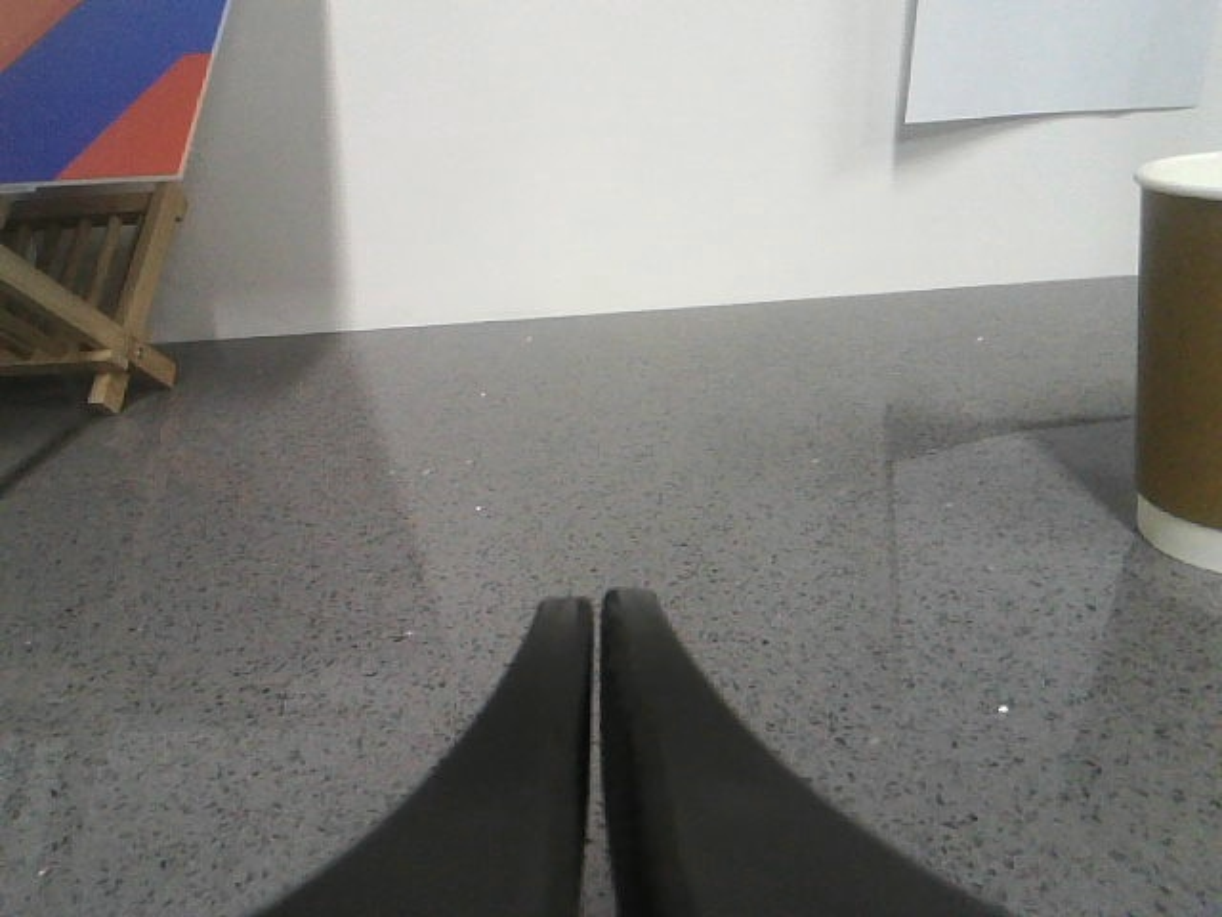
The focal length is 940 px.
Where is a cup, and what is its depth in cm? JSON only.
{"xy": [1180, 363], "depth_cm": 31.4}
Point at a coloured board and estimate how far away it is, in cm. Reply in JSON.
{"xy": [138, 138], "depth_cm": 45.4}
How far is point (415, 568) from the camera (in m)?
0.350
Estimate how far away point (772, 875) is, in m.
0.063
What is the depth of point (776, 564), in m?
0.335
